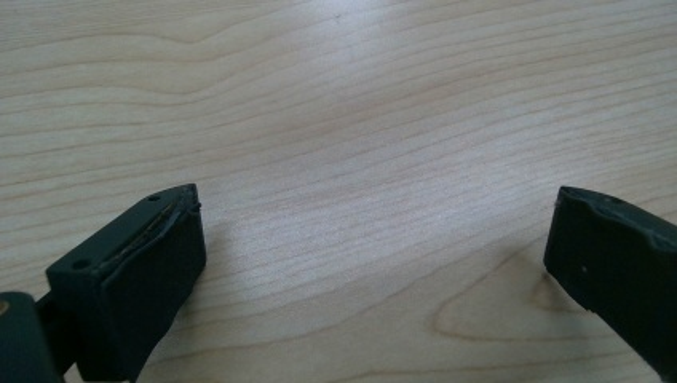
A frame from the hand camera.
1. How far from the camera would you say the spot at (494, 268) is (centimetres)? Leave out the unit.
10
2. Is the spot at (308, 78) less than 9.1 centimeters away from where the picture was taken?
No
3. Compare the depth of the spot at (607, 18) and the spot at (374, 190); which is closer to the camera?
spot at (374, 190)
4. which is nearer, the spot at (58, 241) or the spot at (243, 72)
spot at (58, 241)
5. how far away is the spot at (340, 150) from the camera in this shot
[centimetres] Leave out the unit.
11
